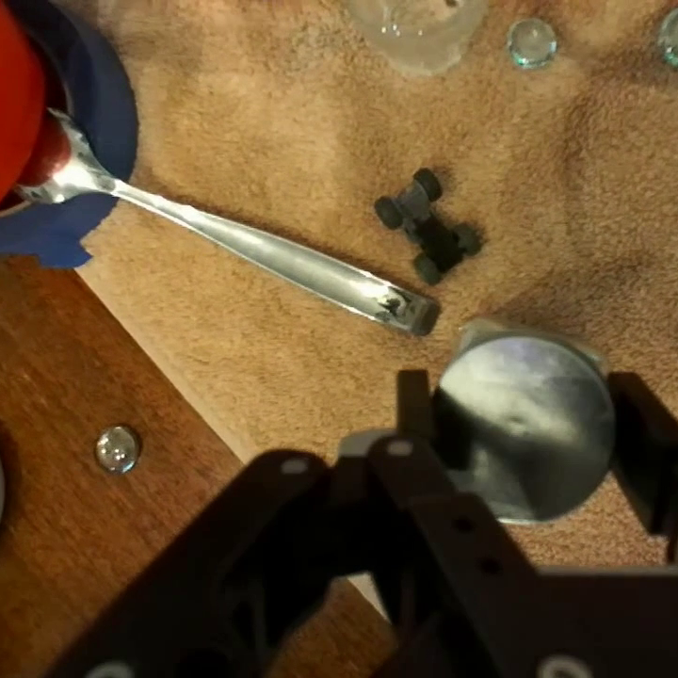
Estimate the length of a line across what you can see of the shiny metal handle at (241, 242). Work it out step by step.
True size ~ 14.1 cm
Opposite edges: (112, 189), (434, 322)
Apparent size = sqrt((434 - 112)**2 + (322 - 189)**2) = 348 px
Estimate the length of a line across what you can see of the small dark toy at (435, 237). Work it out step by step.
True size ~ 3.6 cm
Opposite edges: (402, 191), (456, 265)
Apparent size = sqrt((456 - 402)**2 + (265 - 191)**2) = 92 px
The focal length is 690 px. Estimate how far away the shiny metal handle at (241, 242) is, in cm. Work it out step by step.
Depth = focal length * true size / apparent size = 690 * 14.1 / 348 = 28.0 cm
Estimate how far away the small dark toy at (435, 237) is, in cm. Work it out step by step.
Depth = focal length * true size / apparent size = 690 * 3.6 / 92 = 27.0 cm
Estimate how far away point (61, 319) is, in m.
0.310
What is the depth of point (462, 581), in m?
0.085
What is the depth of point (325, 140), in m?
0.282
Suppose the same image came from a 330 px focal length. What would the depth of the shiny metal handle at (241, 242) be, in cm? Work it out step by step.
Depth = focal length * true size / apparent size = 330 * 14.1 / 348 = 13.4 cm
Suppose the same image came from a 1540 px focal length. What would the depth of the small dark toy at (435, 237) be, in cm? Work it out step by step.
Depth = focal length * true size / apparent size = 1540 * 3.6 / 92 = 60.3 cm
